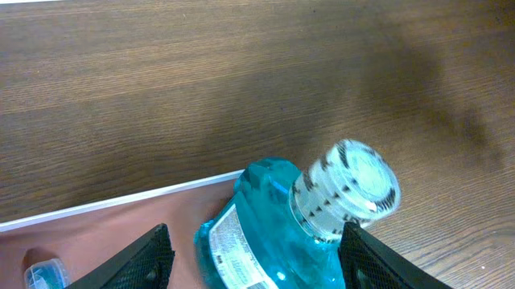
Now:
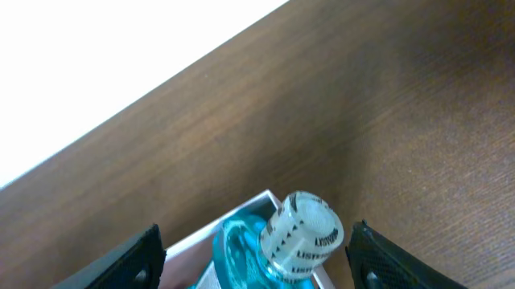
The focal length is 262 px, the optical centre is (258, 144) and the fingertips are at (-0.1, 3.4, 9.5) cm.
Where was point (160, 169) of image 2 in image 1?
[102, 95]
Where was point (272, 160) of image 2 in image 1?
[236, 129]
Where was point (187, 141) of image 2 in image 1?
[145, 77]
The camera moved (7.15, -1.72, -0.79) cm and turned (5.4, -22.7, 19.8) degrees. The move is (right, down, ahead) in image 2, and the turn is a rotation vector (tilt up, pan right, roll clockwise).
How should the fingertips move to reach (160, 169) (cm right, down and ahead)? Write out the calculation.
Same point in image 1: (102, 95)
Lens distortion: small
With the camera's turn undone = (102, 95) rotated by (-5.4, 22.7, -19.8) degrees = (218, 156)
Parallax in x = 218 − 160 = 58 px
Pixels from centre = 218 − 258 = -40 px
Depth = (focal length × move right − pixels from centre × move ahead) ÷ parallax = (262 × 7.15 − (-40) × (-0.79)) ÷ 58 = (1873.3 − 31.6) ÷ 58 = 1841.7 ÷ 58 = 31.8 cm
Right of the camera = (x − centre x) × depth ÷ focal length = (160 − 258) × 31.8 ÷ 262 = -11.9 cm
Down from the camera = (y − centre y) × depth ÷ focal length = (169 − 144) × 31.8 ÷ 262 = 3.0 cm
Offset = (right, down, depth) − fingertips = (-11.9, 3.0, 31.8) − (-0.1, 3.4, 9.5) = (-11.8, -0.4, 22.3) cm
Would closing now pinch that exact spot? no
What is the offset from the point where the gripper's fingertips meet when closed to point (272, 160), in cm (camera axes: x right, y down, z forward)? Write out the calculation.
Same point in image 1: (236, 129)
Lens distortion: small
With the camera's turn undone = (236, 129) rotated by (-5.4, 22.7, -19.8) degrees = (341, 144)
Parallax in x = 341 − 272 = 69 px
Pixels from centre = 341 − 258 = 83 px
Depth = (focal length × move right − pixels from centre × move ahead) ÷ parallax = (262 × 7.15 − 83 × (-0.79)) ÷ 69 = (1873.3 − (-65.57)) ÷ 69 = 1938.87 ÷ 69 = 28.1 cm
Right of the camera = (x − centre x) × depth ÷ focal length = (272 − 258) × 28.1 ÷ 262 = 1.5 cm
Down from the camera = (y − centre y) × depth ÷ focal length = (160 − 144) × 28.1 ÷ 262 = 1.7 cm
Offset = (right, down, depth) − fingertips = (1.5, 1.7, 28.1) − (-0.1, 3.4, 9.5) = (1.6, -1.7, 18.6) cm
Would closing now pinch that exact spot? no
